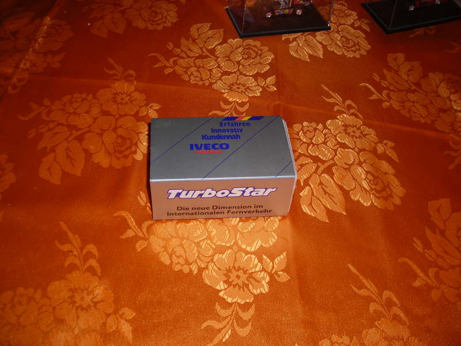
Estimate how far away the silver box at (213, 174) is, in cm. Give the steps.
Edges: (148, 167), (296, 168)
Real size: about 10.1 cm
Apparent size = sqrt((296 - 148)^2 + (168 - 167)^2) = 148 px
Focal length: about 510 px
Depth = focal length * real size / apparent size = 510 * 10.1 / 148 = 34.8 cm
